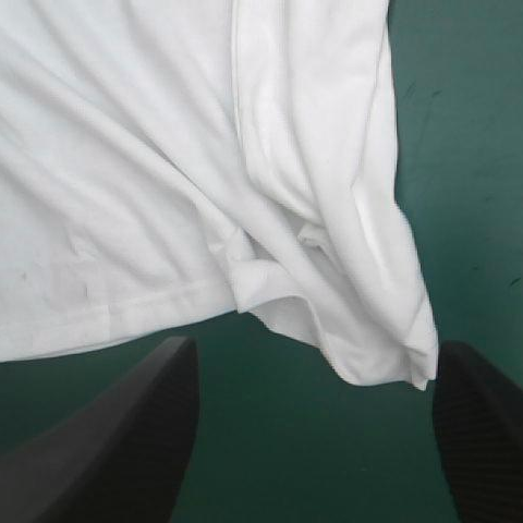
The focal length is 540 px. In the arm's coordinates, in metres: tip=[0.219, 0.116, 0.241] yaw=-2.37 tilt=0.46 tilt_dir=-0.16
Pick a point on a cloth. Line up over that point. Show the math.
Cloth: at (179, 162)
Spot straight below the gripper: (395, 306)
Offset right in the image: about -0.121 m
Offset up in the image: about 0.072 m
Image right, in the arm's axes = (cos(yaw), sin(yaw)) = (cos(-2.37), sin(-2.37)) = (-0.717, -0.697)
Image up, in the arm's axes = (-sin(yaw), cos(yaw)) = (0.697, -0.717)
Move = offset right * image right + offset up * image up = -0.121 * (-0.717, -0.697) + 0.072 * (0.697, -0.717) = (0.137, 0.033) m
New position = tip + move = (0.219, 0.116) + (0.137, 0.033) = (0.356, 0.149) m
Distance to move = sqrt(0.137^2 + 0.033^2) = 0.141 m
Lined up before the move (within 0.02 m)? 0.141 >= 0.02, so no
